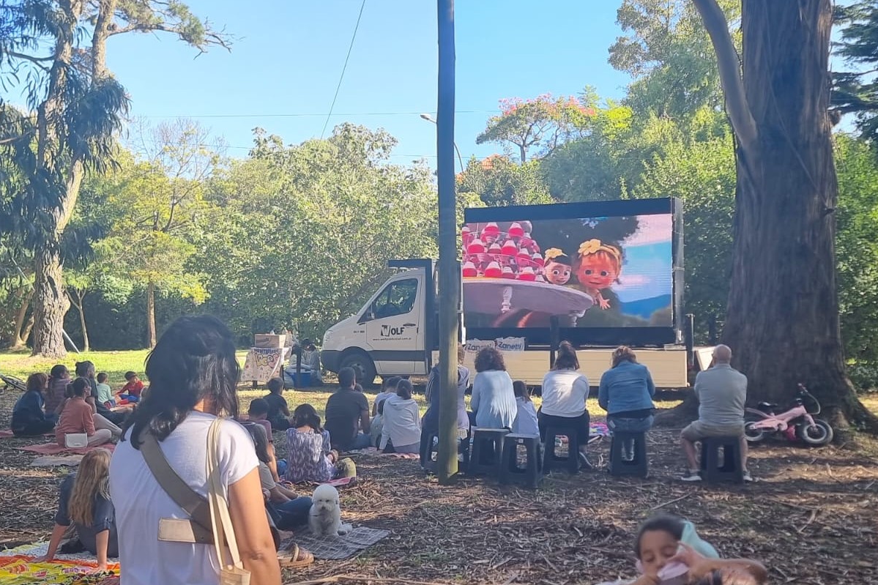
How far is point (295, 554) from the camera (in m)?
6.355
